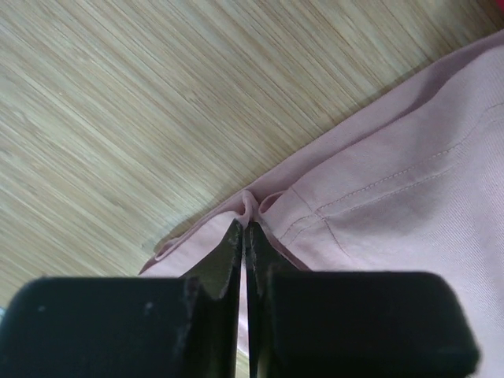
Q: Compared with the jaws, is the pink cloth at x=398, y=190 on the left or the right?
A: Right
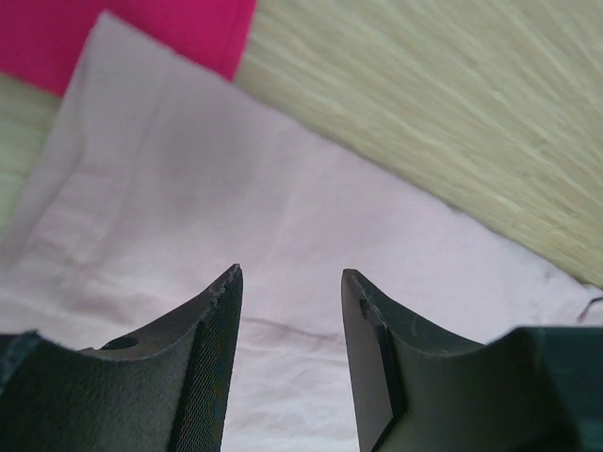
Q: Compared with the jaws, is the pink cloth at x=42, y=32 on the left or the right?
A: Left
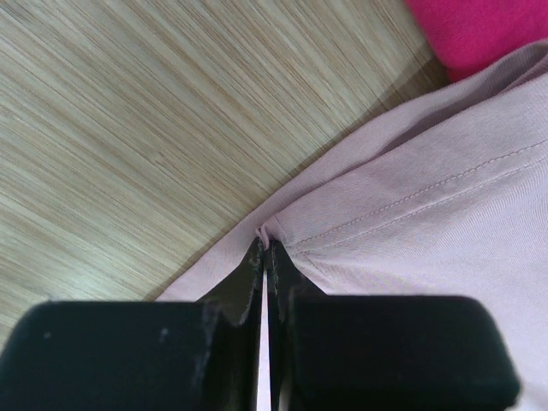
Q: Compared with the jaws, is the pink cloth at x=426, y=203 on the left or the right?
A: Right
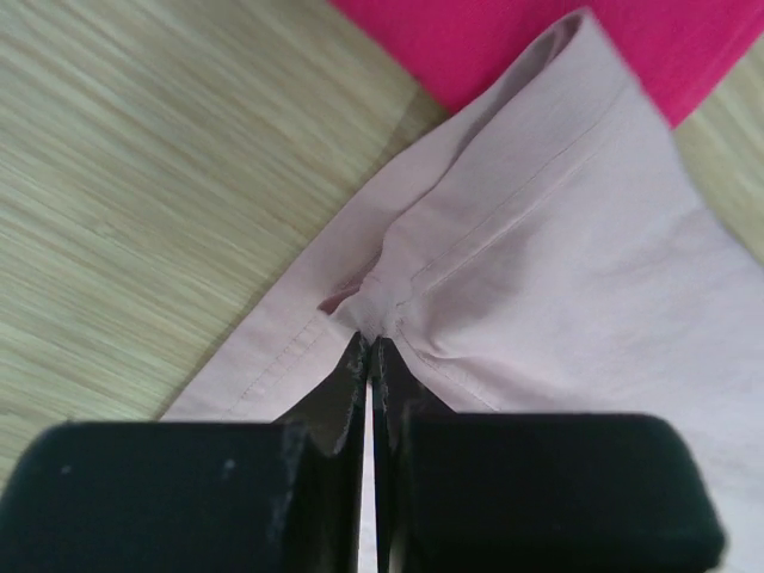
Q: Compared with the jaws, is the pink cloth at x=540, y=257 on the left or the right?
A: Right
